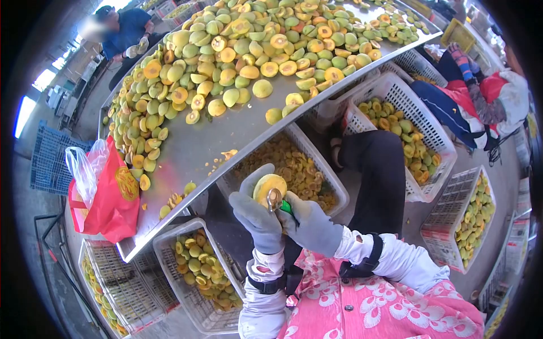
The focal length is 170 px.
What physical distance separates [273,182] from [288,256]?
305mm

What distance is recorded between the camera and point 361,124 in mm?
621

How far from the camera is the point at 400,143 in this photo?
348 mm

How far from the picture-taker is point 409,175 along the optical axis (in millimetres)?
508

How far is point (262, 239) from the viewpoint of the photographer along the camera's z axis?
10.48 inches

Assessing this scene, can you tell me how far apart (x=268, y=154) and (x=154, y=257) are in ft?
3.122

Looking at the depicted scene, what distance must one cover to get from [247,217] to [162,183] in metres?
0.467

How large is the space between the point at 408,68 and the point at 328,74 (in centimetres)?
92.1

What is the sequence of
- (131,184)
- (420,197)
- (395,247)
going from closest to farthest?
(395,247)
(131,184)
(420,197)

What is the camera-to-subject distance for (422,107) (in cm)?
55.4

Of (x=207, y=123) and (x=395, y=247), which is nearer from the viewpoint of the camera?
(x=395, y=247)

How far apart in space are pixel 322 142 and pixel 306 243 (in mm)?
727

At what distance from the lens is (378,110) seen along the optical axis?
722 mm

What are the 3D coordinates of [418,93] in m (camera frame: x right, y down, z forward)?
(0.648, -0.391, 0.540)

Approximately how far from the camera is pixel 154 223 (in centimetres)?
48.6

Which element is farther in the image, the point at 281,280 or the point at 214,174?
the point at 214,174

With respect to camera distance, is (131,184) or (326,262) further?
(131,184)

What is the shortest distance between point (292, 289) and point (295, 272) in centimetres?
4.5

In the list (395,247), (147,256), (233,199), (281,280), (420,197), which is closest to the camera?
(233,199)

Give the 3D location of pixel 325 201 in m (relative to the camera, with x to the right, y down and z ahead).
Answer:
(0.182, 0.096, 0.664)

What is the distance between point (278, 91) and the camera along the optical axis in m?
0.515

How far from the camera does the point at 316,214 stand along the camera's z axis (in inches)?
10.66

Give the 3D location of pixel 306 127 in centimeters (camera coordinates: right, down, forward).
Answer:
(15.3, -27.3, 92.9)
